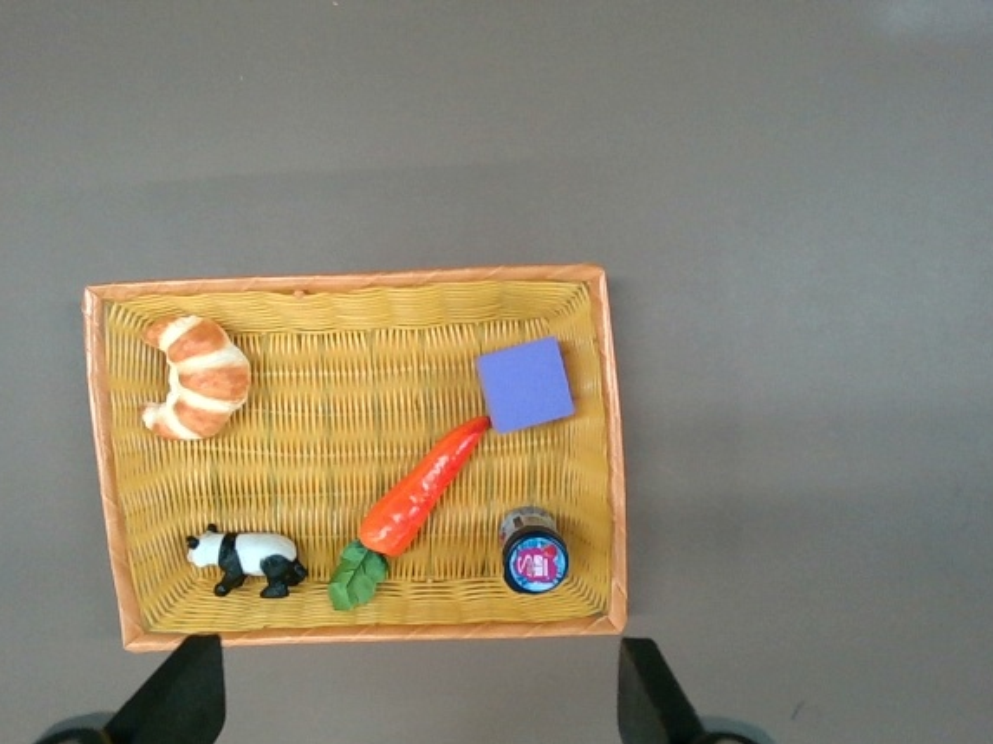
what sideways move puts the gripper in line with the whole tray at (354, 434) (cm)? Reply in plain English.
My estimate is 8.2 centimetres left.
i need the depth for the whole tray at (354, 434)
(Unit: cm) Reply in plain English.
The camera is 56.9 centimetres from the whole tray at (354, 434).
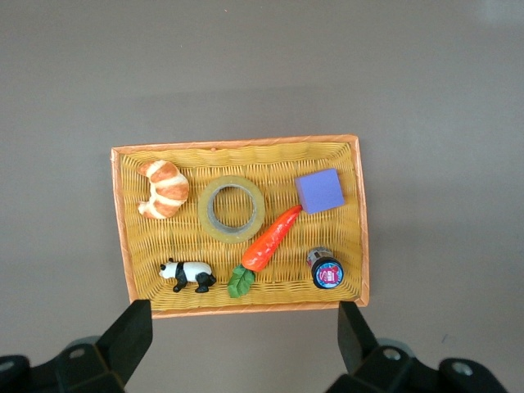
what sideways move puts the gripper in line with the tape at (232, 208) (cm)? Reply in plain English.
My estimate is 4.7 centimetres left.
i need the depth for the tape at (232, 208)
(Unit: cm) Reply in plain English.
The camera is 57.0 centimetres from the tape at (232, 208).
